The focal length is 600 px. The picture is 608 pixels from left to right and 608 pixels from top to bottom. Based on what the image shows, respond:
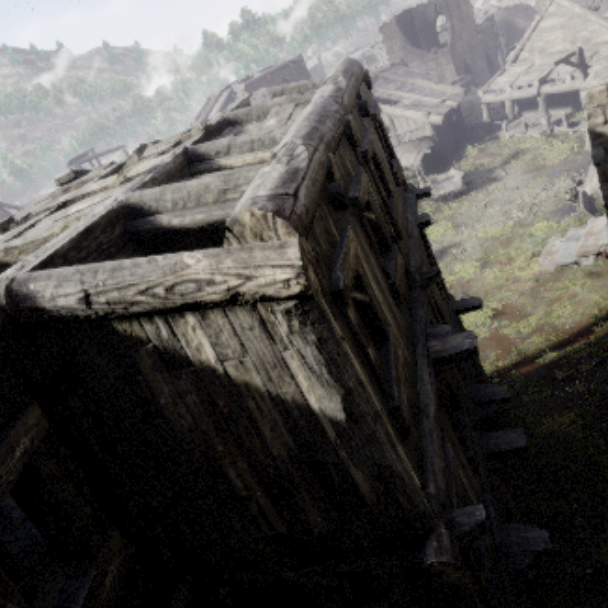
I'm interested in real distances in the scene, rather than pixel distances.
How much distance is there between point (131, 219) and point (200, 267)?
8.67 feet

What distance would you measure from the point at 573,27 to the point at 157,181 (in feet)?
110

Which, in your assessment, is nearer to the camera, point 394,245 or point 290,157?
point 290,157

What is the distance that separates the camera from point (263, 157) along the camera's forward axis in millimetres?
7992

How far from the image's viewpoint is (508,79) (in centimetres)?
3699

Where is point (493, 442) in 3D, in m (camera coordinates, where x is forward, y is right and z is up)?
(9.64, 2.90, -2.17)

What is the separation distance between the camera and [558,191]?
90.2 feet

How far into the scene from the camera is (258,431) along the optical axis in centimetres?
458

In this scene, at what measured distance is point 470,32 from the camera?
56378 mm

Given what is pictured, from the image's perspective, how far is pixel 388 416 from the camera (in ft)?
16.2

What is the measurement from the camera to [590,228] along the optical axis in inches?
871

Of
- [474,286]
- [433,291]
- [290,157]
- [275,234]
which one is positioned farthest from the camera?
[474,286]

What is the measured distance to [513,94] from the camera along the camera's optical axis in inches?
1410

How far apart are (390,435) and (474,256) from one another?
21.5 metres

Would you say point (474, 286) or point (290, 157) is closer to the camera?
point (290, 157)

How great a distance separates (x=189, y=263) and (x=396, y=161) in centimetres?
831

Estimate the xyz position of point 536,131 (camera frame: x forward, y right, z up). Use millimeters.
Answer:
(35429, 12974, 9821)

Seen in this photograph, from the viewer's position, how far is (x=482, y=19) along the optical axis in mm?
79641

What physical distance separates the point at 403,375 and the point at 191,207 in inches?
108

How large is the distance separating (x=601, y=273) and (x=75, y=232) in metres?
18.8

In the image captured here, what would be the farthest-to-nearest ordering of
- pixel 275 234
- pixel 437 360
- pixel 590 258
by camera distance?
pixel 590 258 > pixel 437 360 > pixel 275 234

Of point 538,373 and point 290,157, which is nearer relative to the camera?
point 290,157

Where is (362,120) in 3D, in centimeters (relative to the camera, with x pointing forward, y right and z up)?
(960, 88, 291)
